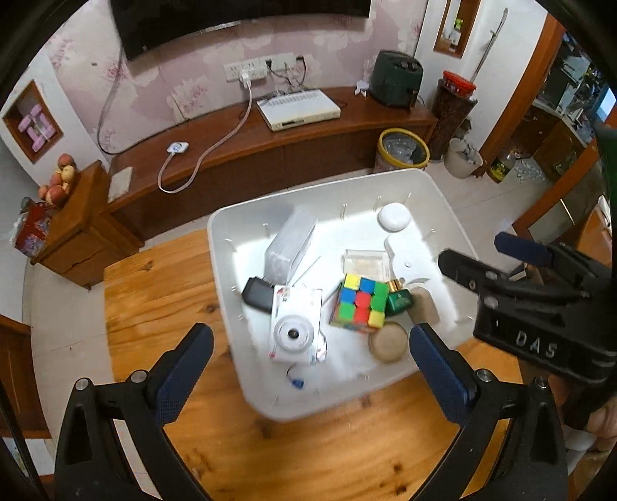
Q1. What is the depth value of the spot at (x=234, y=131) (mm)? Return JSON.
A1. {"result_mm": 842}

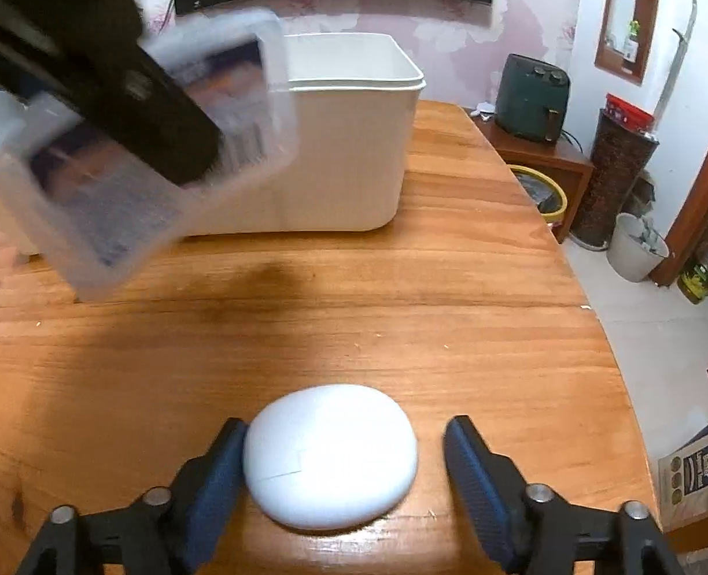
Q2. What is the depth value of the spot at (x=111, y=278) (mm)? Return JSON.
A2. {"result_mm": 85}

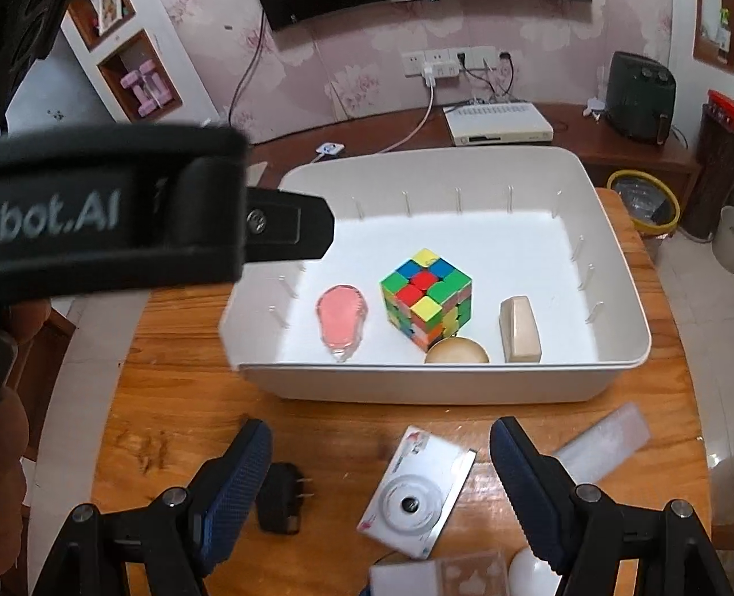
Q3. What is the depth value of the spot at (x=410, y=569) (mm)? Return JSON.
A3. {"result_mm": 175}

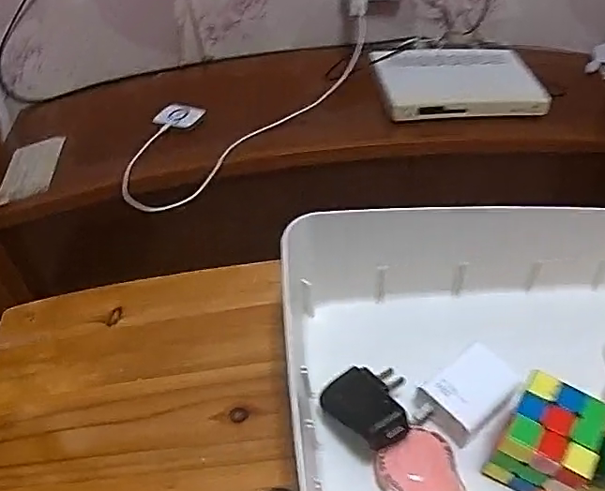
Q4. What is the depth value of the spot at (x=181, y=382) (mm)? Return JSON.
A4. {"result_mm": 380}

